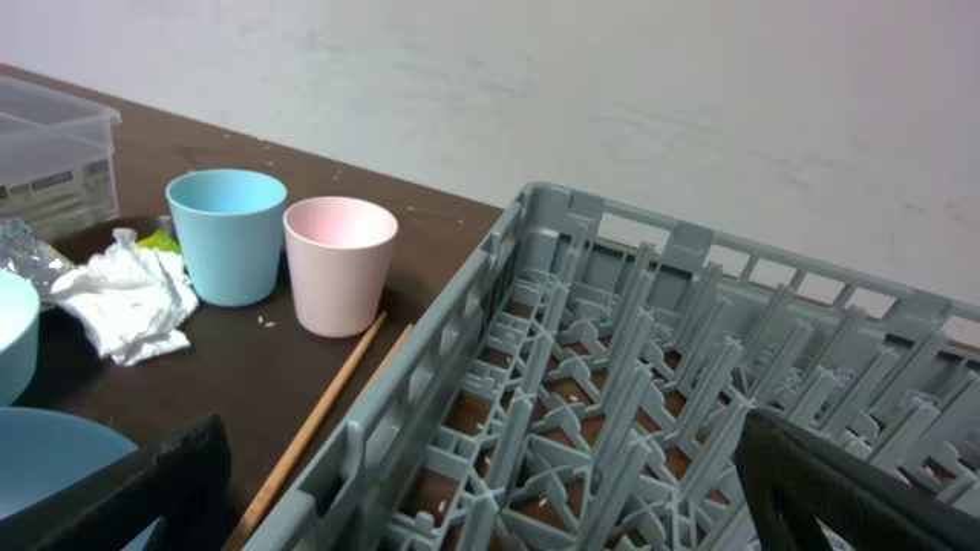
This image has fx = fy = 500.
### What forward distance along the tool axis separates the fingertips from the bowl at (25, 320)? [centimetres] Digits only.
15.2

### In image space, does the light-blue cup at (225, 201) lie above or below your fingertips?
above

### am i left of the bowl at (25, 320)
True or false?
false

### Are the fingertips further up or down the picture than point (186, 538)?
up

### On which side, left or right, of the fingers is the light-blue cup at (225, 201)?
left

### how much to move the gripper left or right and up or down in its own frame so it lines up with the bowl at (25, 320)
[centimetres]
left 24.3; down 5.9

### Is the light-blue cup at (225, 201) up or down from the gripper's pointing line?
down

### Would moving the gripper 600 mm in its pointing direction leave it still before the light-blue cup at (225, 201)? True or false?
false

